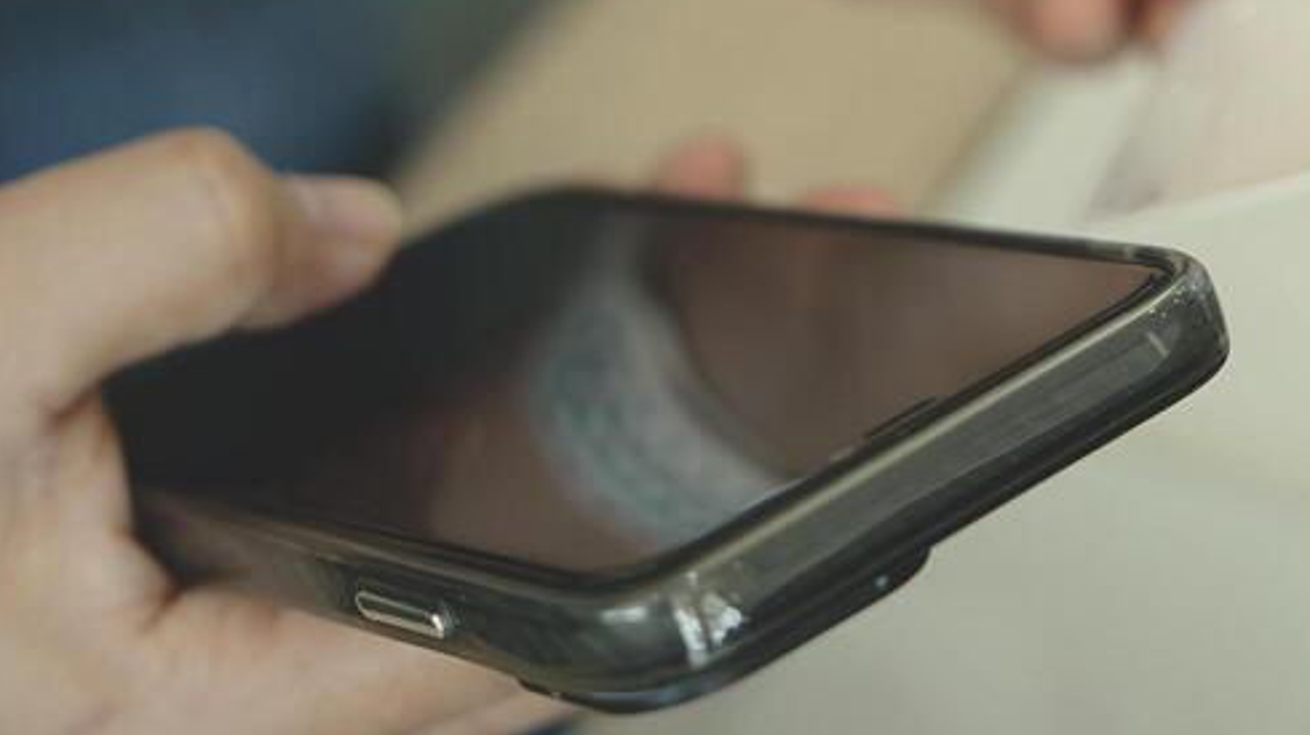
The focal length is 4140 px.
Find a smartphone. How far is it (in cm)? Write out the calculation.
Location: (650, 423)
Endpoints: (140, 503), (1223, 346)
Size in pixels = sqrt((1223 - 140)^2 + (503 - 346)^2) = 1094 px
Physical size: about 12.0 cm
Distance = focal length * physical size / size in pixels = 4140 * 12.0 / 1094 = 45.4 cm
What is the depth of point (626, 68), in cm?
65.9
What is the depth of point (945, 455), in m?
0.42
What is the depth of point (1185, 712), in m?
0.57
